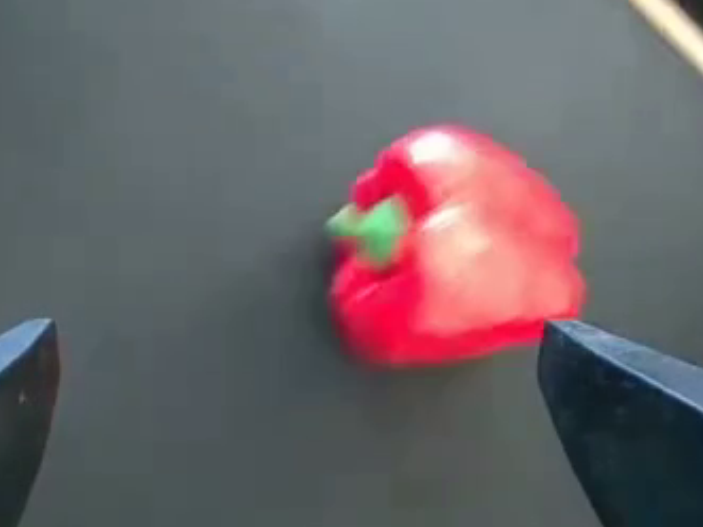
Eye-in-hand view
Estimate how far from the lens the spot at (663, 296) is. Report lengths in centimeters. Approximately 30.6 cm.
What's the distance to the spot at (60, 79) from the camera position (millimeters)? Approximately 229 mm.
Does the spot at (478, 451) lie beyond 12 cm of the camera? Yes.
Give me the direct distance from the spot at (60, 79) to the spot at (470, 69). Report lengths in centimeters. Approximately 17.1 cm.
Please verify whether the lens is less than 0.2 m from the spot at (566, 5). No.
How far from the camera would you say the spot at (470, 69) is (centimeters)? Approximately 30.5 cm.
